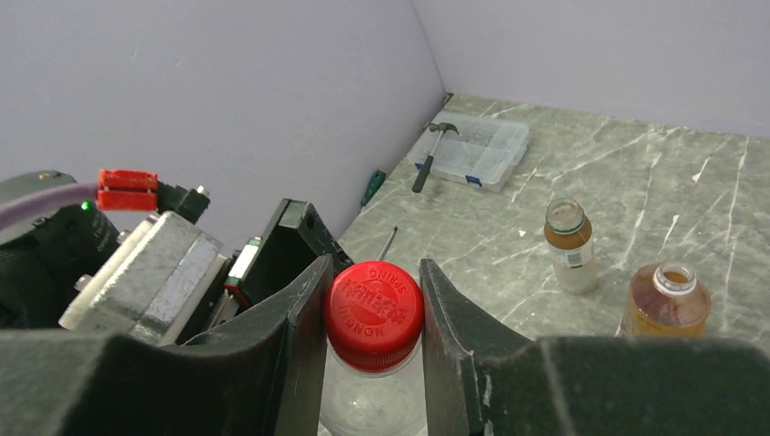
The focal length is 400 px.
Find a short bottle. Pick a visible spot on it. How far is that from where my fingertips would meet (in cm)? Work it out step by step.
Where the fingertips would meet: at (376, 265), depth: about 14.9 cm
Short bottle: at (567, 231), depth: about 43.5 cm
Forward = object depth - fingertip depth = 43.5 - 14.9 = 28.6 cm
Right of the fingertips: about 20.0 cm
Down from the fingertips: about -0.2 cm
Straight-line distance = sqrt(forward^2 + right^2 + down^2) = sqrt(28.6^2 + 20.0^2 + (-0.2)^2) = 34.9 cm
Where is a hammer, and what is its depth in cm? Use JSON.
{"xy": [445, 126], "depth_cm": 76.9}
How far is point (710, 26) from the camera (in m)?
0.491
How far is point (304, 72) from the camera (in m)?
0.671
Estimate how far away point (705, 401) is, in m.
0.030
